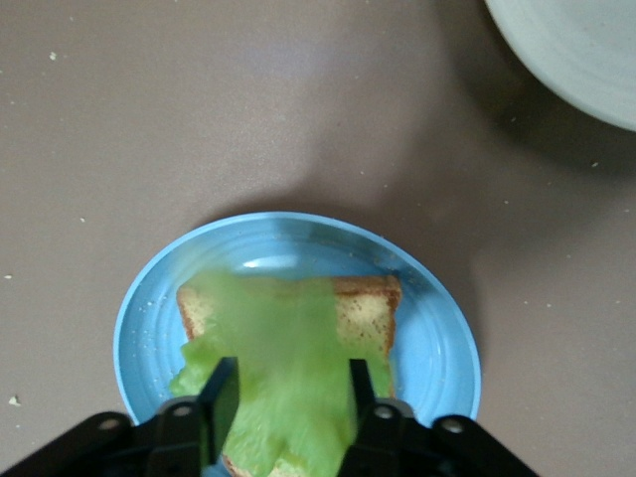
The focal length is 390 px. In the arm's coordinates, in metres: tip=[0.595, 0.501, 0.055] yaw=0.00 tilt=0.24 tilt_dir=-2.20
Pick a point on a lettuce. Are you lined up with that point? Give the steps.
Lettuce: at (283, 358)
Going straight down, the gripper lands at: (303, 351)
Gap right in the picture ~ -0.009 m
Gap up in the picture ~ -0.004 m
Picture right, in the arm's axes = (cos(yaw), sin(yaw)) = (cos(0.00), sin(0.00)) = (1.000, 0.000)
Picture up, in the arm's axes = (-sin(yaw), cos(yaw)) = (0.000, 1.000)
Move = gap right * picture right + gap up * picture up = -0.009 * (1.000, 0.000) + (-0.004) * (0.000, 1.000) = (-0.009, -0.004) m
Goal = tip + move = (0.595, 0.501) + (-0.009, -0.004) = (0.586, 0.497) m
Length of the move = sqrt((-0.009)**2 + (-0.004)**2) = 0.010 m
Lined up (within 0.02 m)? 0.010 < 0.02, so yes
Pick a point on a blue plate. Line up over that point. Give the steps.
Blue plate: at (150, 319)
Going straight down, the gripper lands at: (303, 351)
Gap right in the picture ~ -0.091 m
Gap up in the picture ~ -0.001 m
Picture right, in the arm's axes = (cos(yaw), sin(yaw)) = (cos(0.00), sin(0.00)) = (1.000, 0.000)
Picture up, in the arm's axes = (-sin(yaw), cos(yaw)) = (0.000, 1.000)
Move = gap right * picture right + gap up * picture up = -0.091 * (1.000, 0.000) + (-0.001) * (0.000, 1.000) = (-0.091, -0.001) m
Goal = tip + move = (0.595, 0.501) + (-0.091, -0.001) = (0.504, 0.500) m
Length of the move = sqrt((-0.091)**2 + (-0.001)**2) = 0.091 m
Lined up before moving (within 0.02 m)? 0.091 >= 0.02, so no
